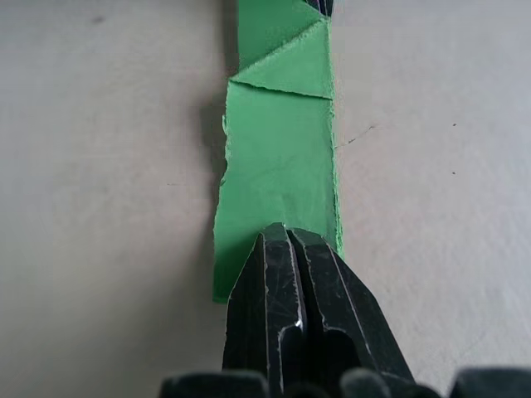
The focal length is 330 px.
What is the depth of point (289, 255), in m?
0.08
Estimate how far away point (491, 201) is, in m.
0.12
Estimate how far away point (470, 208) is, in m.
0.12
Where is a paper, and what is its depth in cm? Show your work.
Pixel: (280, 178)
Opposite edges: (226, 150), (334, 152)
Apparent span = √((334 - 226)² + (152 - 150)²) = 108 px
True span ≈ 3.9 cm
Depth = focal length · true span / apparent span = 330 · 3.9 / 108 = 11.9 cm
